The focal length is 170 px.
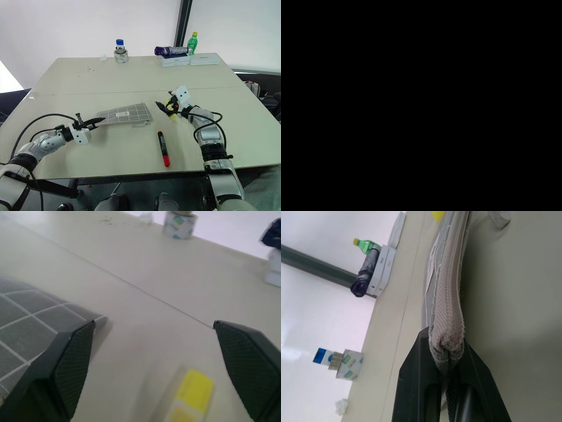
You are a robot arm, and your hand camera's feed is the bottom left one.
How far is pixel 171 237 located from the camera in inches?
21.58

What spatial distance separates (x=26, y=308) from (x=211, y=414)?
20.2cm

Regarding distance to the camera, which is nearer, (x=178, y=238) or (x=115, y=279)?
(x=115, y=279)

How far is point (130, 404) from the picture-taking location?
149 mm

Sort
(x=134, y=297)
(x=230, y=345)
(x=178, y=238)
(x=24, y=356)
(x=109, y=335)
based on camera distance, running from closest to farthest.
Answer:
(x=230, y=345)
(x=24, y=356)
(x=109, y=335)
(x=134, y=297)
(x=178, y=238)

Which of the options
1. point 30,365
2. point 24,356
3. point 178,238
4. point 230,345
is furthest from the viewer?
point 178,238

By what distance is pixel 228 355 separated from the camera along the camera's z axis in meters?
0.086

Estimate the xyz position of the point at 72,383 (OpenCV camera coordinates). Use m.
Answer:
(-0.026, 0.026, 0.068)

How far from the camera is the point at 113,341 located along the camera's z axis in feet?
0.655

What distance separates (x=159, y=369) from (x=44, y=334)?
11.7cm

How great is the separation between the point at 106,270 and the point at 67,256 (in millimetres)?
97

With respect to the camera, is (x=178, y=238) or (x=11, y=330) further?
(x=178, y=238)

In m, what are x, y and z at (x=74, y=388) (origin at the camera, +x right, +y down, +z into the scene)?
(-0.026, 0.029, 0.069)

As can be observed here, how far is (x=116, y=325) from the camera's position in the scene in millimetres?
222

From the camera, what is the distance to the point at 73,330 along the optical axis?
0.077 metres

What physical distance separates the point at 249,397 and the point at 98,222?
2.108 ft

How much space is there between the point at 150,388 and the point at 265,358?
0.395 ft

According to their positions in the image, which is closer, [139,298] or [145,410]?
[145,410]

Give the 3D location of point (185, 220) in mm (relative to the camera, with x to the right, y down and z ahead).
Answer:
(140, -281, 504)

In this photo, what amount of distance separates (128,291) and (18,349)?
0.630 ft

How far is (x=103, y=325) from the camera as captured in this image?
0.216 meters

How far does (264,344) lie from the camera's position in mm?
67

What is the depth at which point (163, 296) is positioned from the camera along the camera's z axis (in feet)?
0.974
